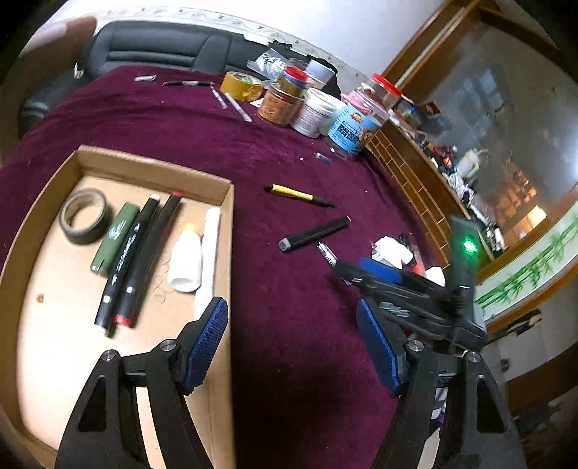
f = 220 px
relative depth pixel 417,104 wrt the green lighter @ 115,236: 81 centimetres
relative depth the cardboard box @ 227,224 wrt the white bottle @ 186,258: 3 centimetres
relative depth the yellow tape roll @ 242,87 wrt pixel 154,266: 25 centimetres
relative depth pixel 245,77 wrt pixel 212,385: 31 centimetres
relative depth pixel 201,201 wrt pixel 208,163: -4 centimetres
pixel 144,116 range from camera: 26 centimetres
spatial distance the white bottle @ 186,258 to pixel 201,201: 9 centimetres
